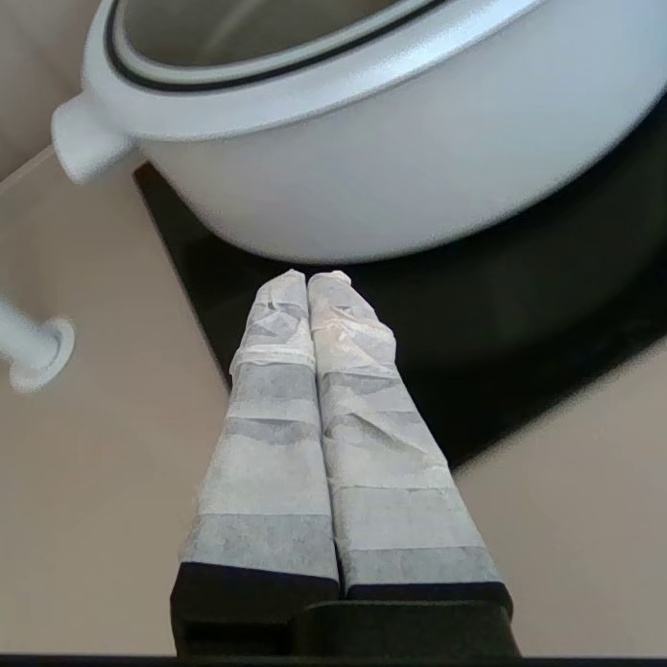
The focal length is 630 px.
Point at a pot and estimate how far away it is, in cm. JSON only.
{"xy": [357, 132], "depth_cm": 25.6}
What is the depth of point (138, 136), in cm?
30.1
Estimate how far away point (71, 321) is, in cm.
43.0
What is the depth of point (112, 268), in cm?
43.9
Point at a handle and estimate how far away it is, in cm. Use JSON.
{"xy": [88, 142], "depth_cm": 36.4}
